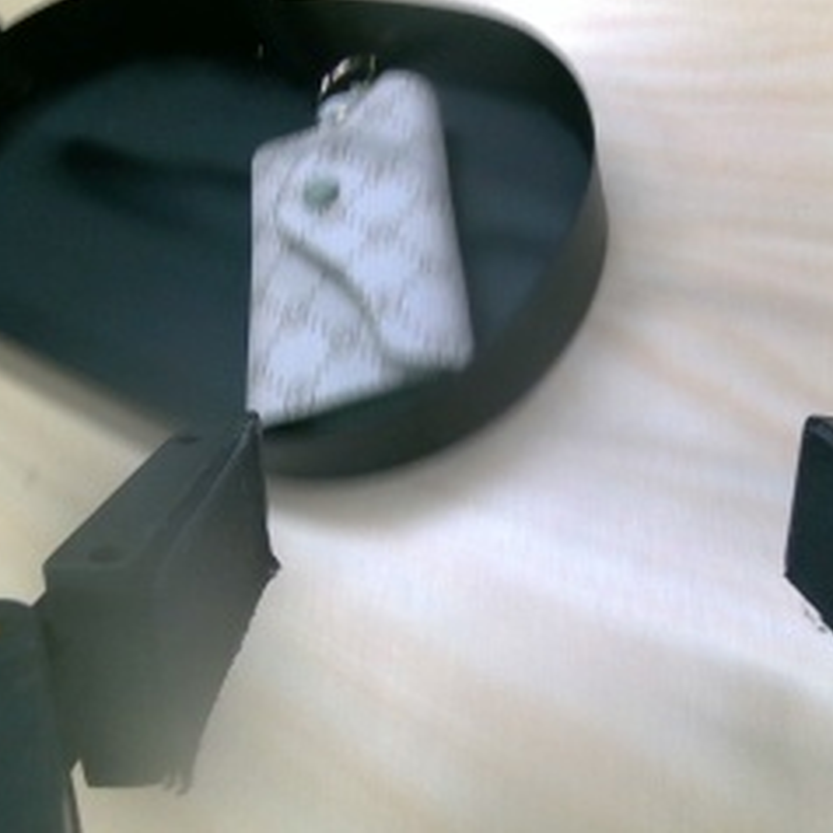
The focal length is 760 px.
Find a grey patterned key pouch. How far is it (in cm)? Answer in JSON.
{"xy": [362, 327], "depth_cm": 19.2}
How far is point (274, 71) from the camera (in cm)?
28.9
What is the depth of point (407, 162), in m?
0.21
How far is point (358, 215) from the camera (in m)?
0.20
